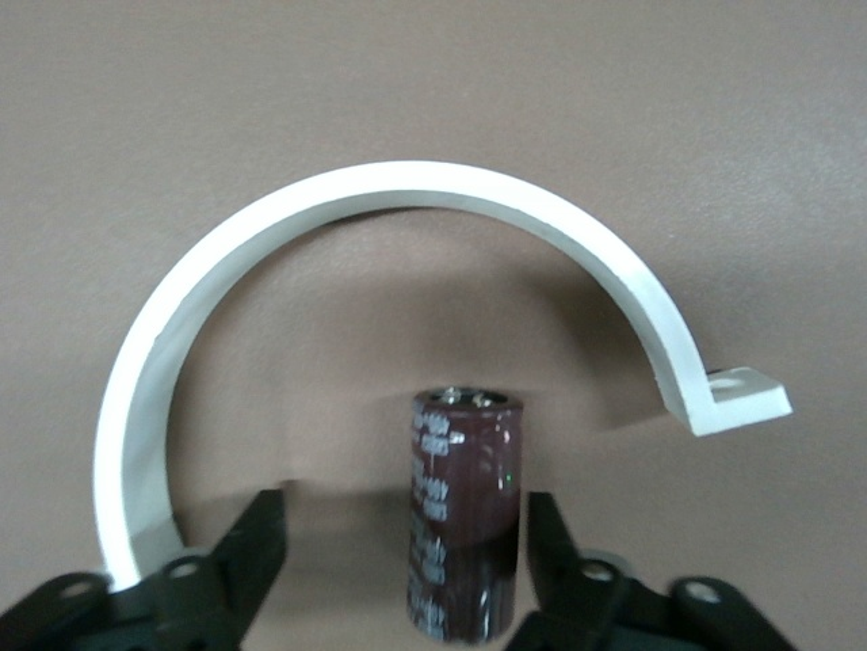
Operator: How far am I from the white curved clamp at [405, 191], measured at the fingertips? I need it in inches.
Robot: about 4.0 inches
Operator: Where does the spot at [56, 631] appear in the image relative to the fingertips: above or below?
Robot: below
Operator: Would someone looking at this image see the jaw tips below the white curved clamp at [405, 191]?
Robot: yes
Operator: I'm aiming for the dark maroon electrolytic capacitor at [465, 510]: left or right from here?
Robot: right
